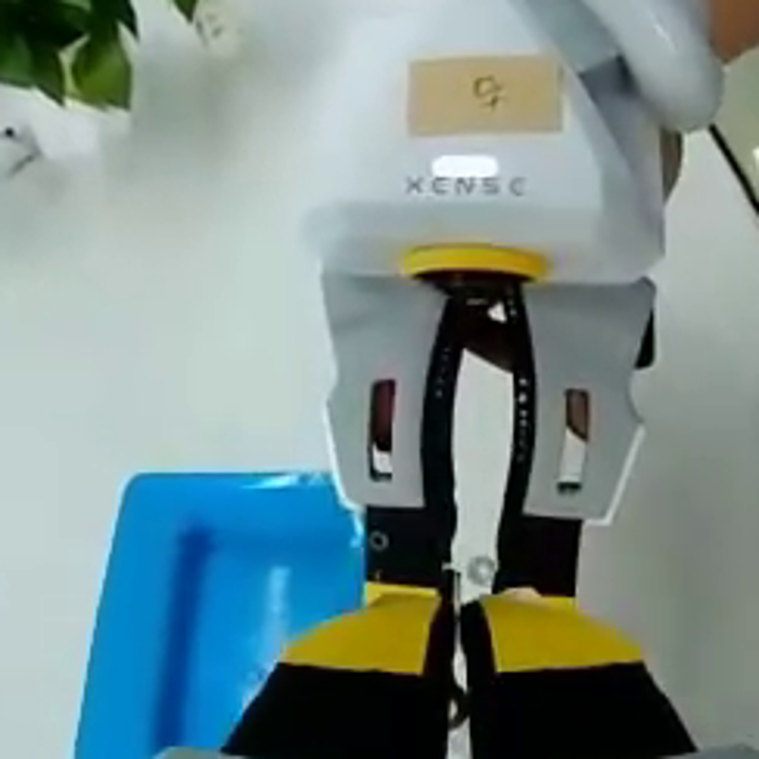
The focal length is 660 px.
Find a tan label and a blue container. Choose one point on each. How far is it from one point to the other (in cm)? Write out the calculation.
Tan label: at (474, 94), depth: about 10.2 cm
Blue container: at (231, 564), depth: about 29.7 cm
Gap in the image plane: about 20.2 cm
Depth gap = 29.7 - 10.2 = 19.5 cm
Total distance = sqrt(gap in the image plane^2 + depth gap^2) = sqrt(20.2^2 + 19.5^2) = 28.1 cm
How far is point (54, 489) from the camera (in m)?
0.335
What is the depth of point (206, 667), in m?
0.259
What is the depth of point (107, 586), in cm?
23.9
